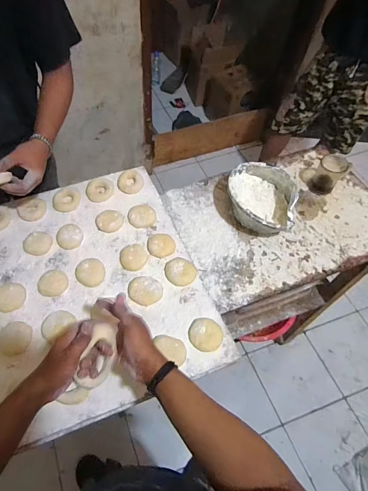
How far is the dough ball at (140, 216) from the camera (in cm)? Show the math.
Opposite edges: (127, 216), (156, 216)
Real size ~ 7.4 cm
Apparent size = 156 - 127 = 29 px
Focal length ~ 320 px
Distance = focal length * real size / apparent size = 320 * 7.4 / 29 = 81.7 cm
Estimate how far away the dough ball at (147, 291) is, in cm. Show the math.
Opposite edges: (127, 291), (163, 291)
Real size ~ 7.8 cm
Apparent size = 163 - 127 = 36 px
Distance = focal length * real size / apparent size = 320 * 7.8 / 36 = 69.3 cm
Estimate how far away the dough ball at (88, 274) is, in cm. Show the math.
Opposite edges: (74, 273), (105, 273)
Real size ~ 7.0 cm
Apparent size = 105 - 74 = 31 px
Distance = focal length * real size / apparent size = 320 * 7.0 / 31 = 72.3 cm
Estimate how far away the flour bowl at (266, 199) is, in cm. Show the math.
Opposite edges: (262, 163), (262, 235)
Real size ~ 18.8 cm
Apparent size = 235 - 163 = 72 px
Distance = focal length * real size / apparent size = 320 * 18.8 / 72 = 83.6 cm
